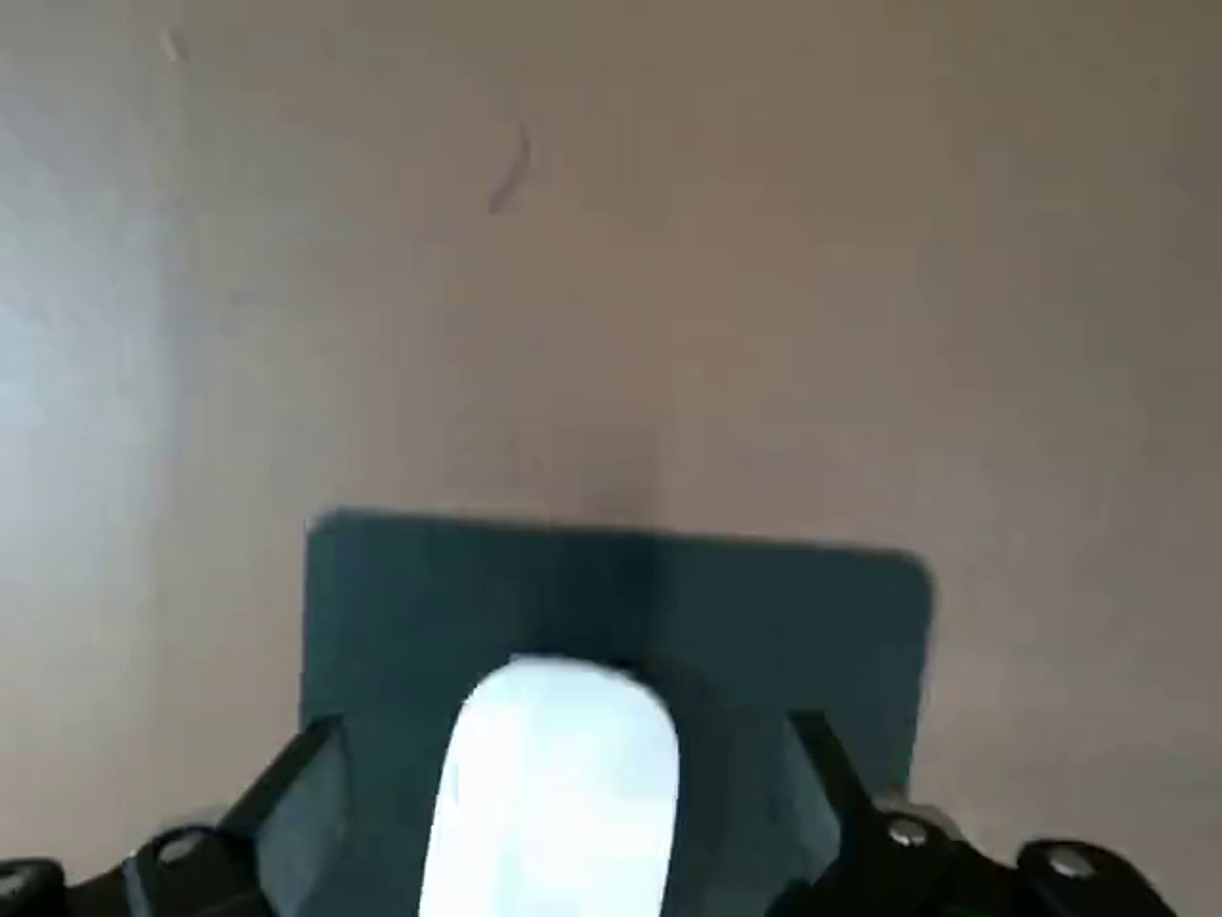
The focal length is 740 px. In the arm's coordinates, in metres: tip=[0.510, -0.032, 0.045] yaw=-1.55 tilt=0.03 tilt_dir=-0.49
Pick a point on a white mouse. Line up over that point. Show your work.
White mouse: at (558, 797)
Going straight down, the gripper lands at: (575, 690)
Offset right in the picture ≈ -0.003 m
Offset up in the picture ≈ -0.023 m
Picture right, in the arm's axes = (cos(yaw), sin(yaw)) = (cos(-1.55), sin(-1.55)) = (0.021, -1.000)
Picture up, in the arm's axes = (-sin(yaw), cos(yaw)) = (1.000, 0.021)
Move = offset right · picture right + offset up · picture up = -0.003 · (0.021, -1.000) + (-0.023) · (1.000, 0.021) = (-0.023, 0.003) m
Goal = tip + move = (0.510, -0.032) + (-0.023, 0.003) = (0.487, -0.029) m
Distance to move = √((-0.023)² + 0.003²) = 0.023 m
Lined up before moving (within 0.02 m)? 0.023 ≥ 0.02, so no
